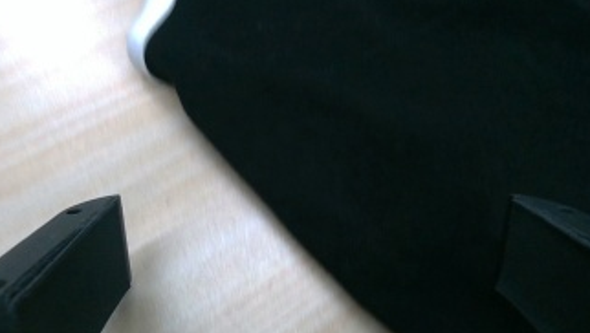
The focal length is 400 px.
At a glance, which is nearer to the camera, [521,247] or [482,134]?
[521,247]

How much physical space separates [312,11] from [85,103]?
0.278 ft

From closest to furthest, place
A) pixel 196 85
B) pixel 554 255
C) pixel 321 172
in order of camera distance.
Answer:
pixel 554 255
pixel 321 172
pixel 196 85

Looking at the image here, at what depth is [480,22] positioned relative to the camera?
0.489ft

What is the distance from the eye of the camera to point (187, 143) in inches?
4.83

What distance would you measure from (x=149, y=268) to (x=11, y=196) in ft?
0.15

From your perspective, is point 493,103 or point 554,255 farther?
point 493,103

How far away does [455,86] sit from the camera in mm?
123

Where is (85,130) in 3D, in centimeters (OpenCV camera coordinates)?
(-6.6, -1.1, 12.3)

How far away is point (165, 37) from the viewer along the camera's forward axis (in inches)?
5.19

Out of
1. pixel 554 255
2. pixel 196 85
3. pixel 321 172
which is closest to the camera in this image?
pixel 554 255

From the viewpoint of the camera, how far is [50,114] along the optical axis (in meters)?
0.12

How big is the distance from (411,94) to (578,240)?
0.06 meters

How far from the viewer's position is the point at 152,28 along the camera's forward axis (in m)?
0.13

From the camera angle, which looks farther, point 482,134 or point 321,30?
point 321,30

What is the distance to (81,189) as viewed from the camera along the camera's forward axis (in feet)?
0.37

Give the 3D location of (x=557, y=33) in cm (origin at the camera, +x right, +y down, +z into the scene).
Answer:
(9.3, -4.7, 14.5)

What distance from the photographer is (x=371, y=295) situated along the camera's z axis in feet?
0.31

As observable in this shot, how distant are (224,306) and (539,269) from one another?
7.0 centimetres

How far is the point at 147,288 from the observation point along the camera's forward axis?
0.10m

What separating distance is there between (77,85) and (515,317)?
14.2 centimetres

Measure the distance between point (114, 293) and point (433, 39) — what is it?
0.426ft

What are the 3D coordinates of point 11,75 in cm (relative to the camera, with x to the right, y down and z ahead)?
(-9.6, -3.1, 13.2)
